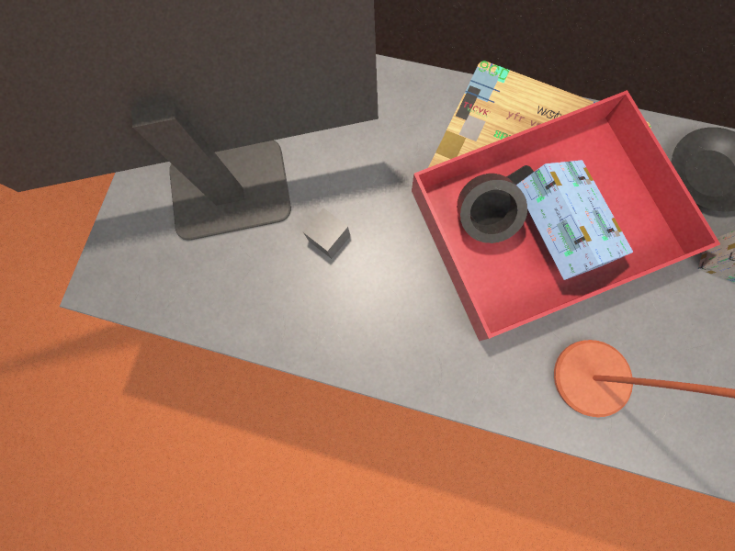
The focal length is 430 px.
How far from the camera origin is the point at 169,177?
835 mm

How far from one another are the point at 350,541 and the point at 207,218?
1.100 meters

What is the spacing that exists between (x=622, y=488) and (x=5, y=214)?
234.8 centimetres

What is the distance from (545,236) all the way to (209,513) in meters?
1.321

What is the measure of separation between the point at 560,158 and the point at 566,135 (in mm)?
49

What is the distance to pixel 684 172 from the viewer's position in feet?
2.568

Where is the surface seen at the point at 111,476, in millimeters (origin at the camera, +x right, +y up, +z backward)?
(-837, -657, -1404)

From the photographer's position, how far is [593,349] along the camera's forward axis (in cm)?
71.4

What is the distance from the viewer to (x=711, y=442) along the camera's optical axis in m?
0.693

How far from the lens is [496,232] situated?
28.47 inches

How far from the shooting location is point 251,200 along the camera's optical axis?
80.6cm

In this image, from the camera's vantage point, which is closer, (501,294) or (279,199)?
(501,294)

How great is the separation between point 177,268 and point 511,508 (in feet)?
3.963

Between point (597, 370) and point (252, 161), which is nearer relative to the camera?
point (597, 370)

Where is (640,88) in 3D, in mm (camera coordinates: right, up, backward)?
(785, 537, -1232)

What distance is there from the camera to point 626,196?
780 millimetres

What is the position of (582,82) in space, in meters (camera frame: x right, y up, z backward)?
(0.634, 0.572, -1.269)

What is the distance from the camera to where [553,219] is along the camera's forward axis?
689 millimetres

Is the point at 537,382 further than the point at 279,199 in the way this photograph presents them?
No

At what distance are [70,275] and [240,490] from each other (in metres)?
0.976

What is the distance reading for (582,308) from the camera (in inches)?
29.38
